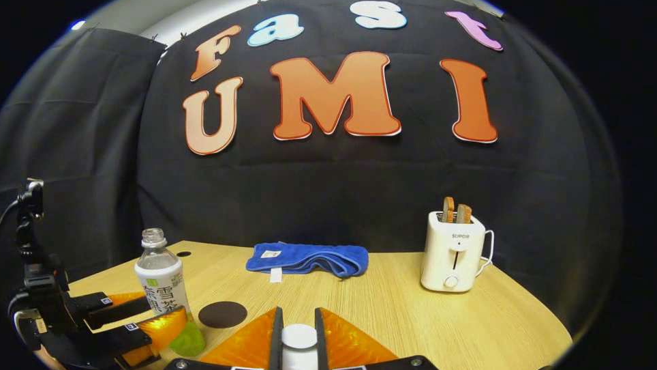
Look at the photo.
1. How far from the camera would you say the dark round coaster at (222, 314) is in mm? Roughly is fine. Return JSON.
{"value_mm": 274}
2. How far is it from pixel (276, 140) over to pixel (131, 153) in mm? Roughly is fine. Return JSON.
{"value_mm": 736}
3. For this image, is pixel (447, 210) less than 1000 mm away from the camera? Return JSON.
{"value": true}
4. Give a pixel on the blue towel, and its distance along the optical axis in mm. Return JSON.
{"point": [308, 259], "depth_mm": 479}
